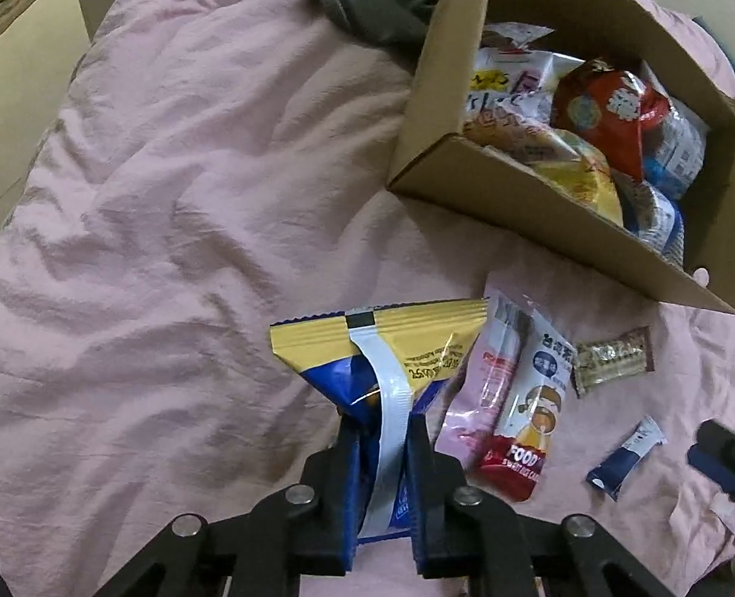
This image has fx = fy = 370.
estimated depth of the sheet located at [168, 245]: 16.0 centimetres
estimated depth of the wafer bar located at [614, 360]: 21.6 centimetres
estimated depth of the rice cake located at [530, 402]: 17.5 centimetres
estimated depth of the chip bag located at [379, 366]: 10.1 centimetres
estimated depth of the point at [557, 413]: 17.8 centimetres
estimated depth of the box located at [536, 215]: 17.2 centimetres
